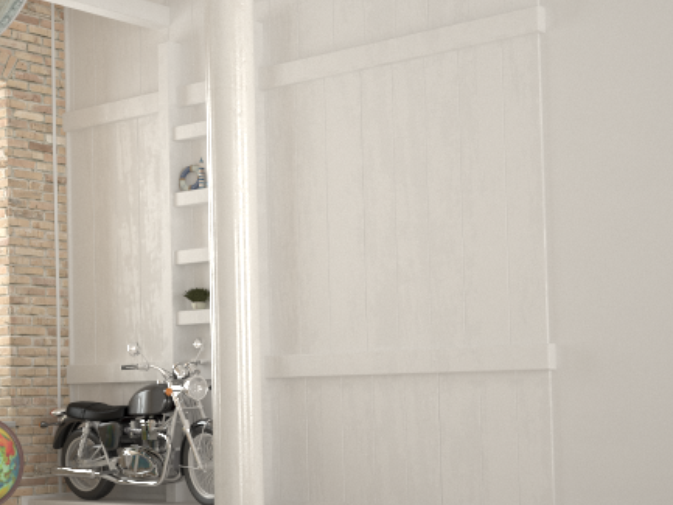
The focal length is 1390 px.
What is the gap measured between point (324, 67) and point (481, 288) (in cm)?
213

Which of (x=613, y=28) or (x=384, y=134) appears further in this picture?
(x=384, y=134)

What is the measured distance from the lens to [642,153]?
9.05 metres

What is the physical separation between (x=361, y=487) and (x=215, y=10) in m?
4.50

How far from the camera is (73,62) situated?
12244 mm

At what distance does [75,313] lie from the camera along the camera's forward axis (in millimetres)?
12029

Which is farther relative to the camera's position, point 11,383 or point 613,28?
point 11,383

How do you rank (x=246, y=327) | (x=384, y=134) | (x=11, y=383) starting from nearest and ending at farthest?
(x=246, y=327), (x=384, y=134), (x=11, y=383)

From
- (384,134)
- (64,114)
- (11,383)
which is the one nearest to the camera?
(384,134)

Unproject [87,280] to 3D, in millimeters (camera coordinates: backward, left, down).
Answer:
(-11958, 2170, 241)

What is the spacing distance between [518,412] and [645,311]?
3.60 ft

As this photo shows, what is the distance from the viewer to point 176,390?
34.5ft

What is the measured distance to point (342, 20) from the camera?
1050cm

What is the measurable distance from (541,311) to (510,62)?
5.58 feet

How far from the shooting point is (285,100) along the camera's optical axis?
10773mm

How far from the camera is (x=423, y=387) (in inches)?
388

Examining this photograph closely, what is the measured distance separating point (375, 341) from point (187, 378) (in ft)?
4.96

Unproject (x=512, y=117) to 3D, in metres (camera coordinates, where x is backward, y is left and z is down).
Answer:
(-9.60, -1.17, -0.90)

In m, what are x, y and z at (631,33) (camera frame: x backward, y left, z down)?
(-9.16, -1.85, -1.38)

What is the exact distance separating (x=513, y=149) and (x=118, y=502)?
13.8 feet

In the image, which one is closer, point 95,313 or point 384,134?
point 384,134

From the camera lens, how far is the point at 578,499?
9120 millimetres

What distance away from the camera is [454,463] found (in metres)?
9.66
